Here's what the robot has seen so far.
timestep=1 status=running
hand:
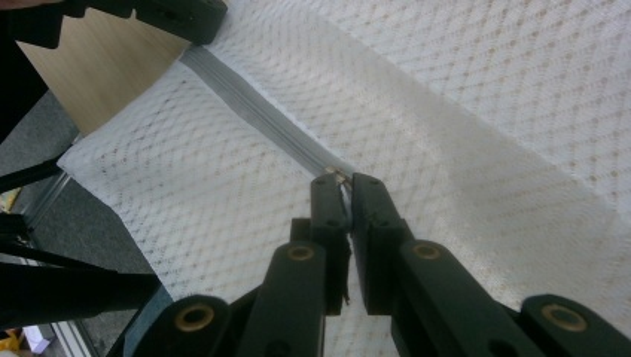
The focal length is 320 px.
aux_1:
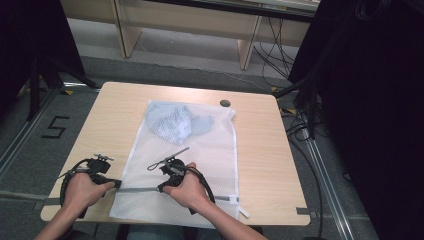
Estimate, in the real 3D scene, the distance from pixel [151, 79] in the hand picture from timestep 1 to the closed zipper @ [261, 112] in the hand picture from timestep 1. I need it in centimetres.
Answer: 8.5 centimetres
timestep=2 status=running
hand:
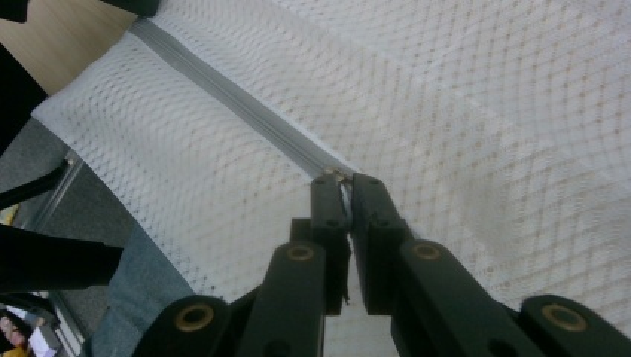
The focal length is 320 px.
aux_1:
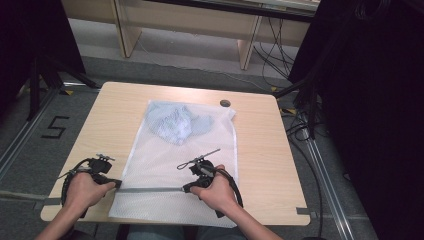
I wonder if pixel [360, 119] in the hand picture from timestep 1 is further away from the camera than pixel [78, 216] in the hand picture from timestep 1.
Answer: no
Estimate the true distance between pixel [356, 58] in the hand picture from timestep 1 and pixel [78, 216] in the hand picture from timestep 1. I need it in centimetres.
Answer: 125.3 centimetres
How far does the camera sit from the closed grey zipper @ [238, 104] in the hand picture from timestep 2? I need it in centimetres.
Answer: 19.2 centimetres
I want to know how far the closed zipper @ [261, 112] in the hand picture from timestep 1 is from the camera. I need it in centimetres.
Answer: 16.7 centimetres
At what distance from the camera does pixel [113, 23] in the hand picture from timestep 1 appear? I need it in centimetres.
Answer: 21.7 centimetres
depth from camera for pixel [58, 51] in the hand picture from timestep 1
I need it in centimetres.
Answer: 23.3 centimetres
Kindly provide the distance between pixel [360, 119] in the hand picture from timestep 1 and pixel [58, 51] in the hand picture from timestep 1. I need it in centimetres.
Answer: 23.3 centimetres
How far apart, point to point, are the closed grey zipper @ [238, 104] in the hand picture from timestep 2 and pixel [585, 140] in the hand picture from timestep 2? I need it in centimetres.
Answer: 17.0 centimetres
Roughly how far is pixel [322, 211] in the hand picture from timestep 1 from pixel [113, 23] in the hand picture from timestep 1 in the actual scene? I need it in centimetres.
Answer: 22.2 centimetres
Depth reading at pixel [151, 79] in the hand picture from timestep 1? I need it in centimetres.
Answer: 19.9 centimetres
